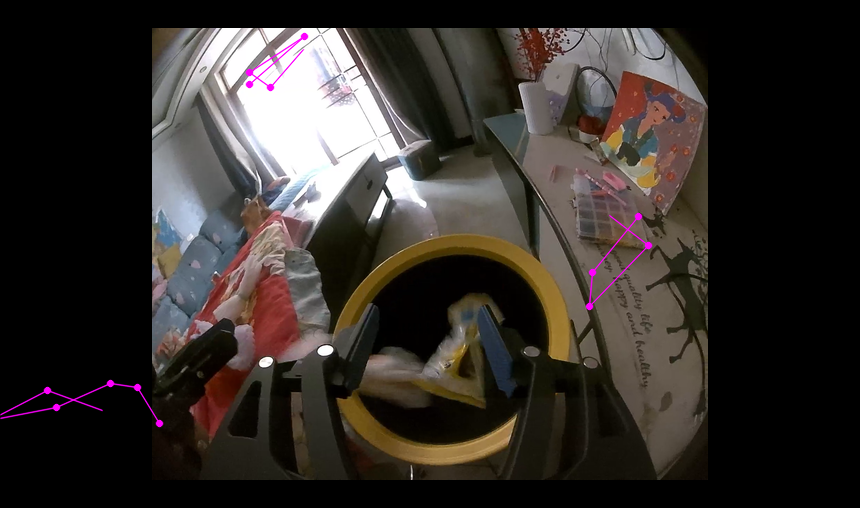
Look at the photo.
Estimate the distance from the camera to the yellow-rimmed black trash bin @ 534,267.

approximately 8.2 inches

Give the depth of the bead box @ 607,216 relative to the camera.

approximately 10.5 inches

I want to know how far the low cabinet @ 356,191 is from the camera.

approximately 43.1 inches

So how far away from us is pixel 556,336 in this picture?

approximately 6.1 inches

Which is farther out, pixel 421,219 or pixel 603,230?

pixel 421,219

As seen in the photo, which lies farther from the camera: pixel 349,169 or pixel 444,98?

pixel 444,98

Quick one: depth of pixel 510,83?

approximately 42.0 inches

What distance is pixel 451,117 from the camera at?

approximately 62.0 inches

